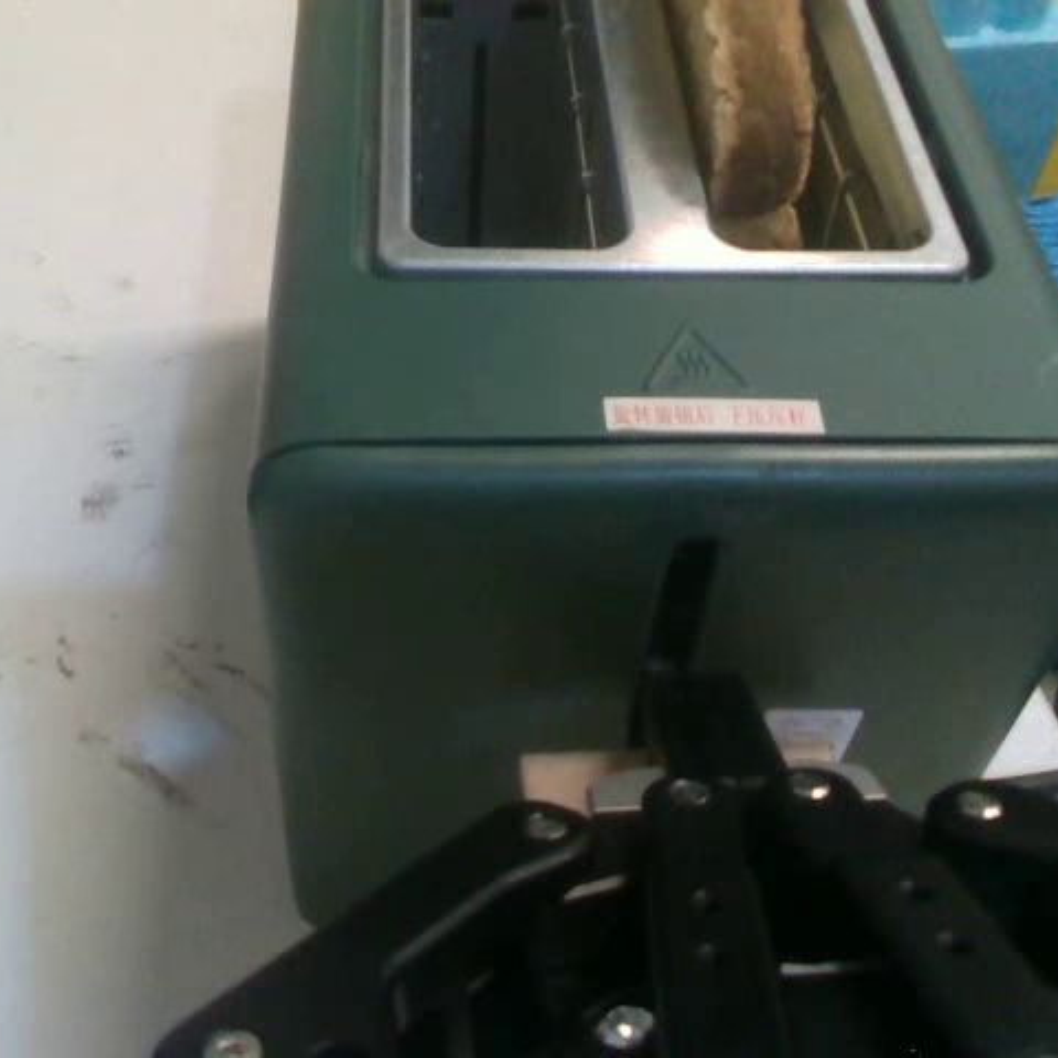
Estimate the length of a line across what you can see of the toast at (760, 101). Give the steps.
Real size ≈ 2.0 cm
Edge pixels: (690, 112), (814, 93)
Size in the image = √((814 − 690)² + (112 − 93)²) = 125 px
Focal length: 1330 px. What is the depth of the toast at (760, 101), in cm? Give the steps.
Distance = focal length × real size ÷ size in the image = 1330 × 2.0 ÷ 125 = 21.3 cm
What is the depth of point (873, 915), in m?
0.112
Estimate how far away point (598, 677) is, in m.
0.212
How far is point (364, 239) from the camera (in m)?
0.208
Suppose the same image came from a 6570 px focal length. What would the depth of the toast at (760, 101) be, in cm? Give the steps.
Distance = focal length × real size ÷ size in the image = 6570 × 2.0 ÷ 125 = 105.1 cm
